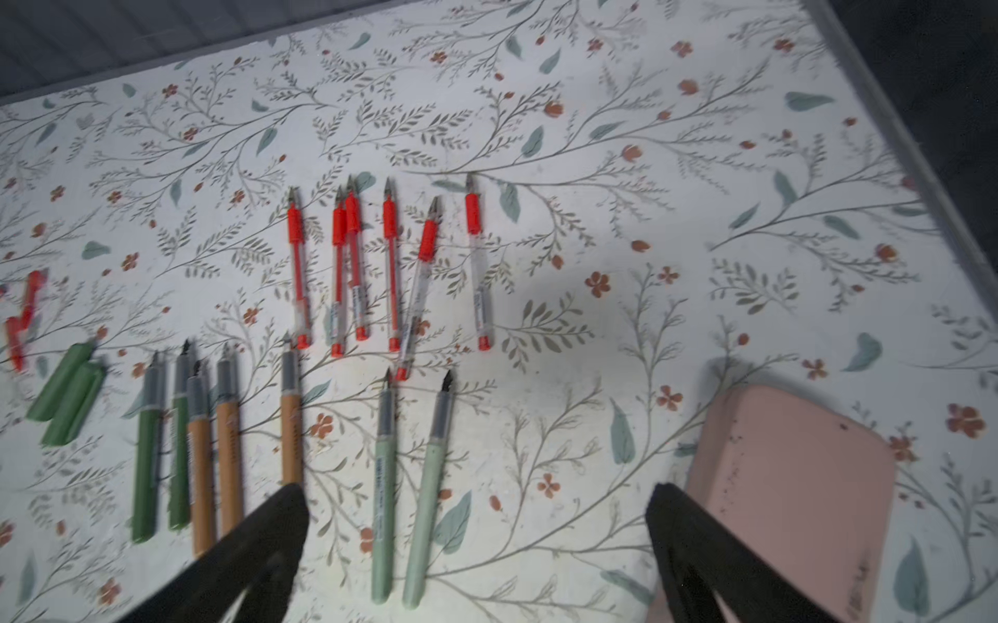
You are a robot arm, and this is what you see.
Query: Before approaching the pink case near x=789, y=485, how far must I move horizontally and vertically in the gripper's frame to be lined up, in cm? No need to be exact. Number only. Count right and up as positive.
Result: +14, -6
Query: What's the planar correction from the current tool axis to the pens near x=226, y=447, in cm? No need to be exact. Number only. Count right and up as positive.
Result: -17, -10
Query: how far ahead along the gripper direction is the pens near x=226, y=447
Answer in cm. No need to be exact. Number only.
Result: 11
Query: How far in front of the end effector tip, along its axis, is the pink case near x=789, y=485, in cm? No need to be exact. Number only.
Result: 5
